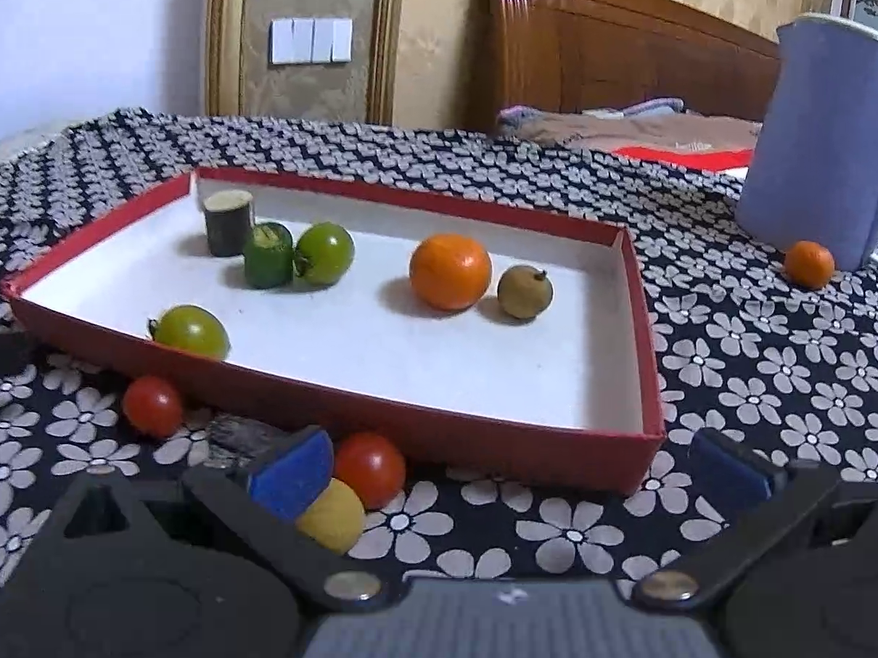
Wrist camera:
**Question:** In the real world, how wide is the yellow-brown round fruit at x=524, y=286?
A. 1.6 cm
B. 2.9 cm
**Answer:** B.

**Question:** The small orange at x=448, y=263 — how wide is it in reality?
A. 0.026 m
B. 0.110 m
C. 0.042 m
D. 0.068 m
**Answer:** C.

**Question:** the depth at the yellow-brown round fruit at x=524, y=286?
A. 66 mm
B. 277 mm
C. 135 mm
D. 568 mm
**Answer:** B.

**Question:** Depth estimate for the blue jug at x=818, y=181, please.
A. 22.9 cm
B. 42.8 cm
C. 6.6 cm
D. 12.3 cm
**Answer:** B.

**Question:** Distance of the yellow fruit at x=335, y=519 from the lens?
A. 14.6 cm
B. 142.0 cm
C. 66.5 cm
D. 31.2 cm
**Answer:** A.

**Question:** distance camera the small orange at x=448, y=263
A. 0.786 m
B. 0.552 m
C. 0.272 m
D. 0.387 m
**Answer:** C.

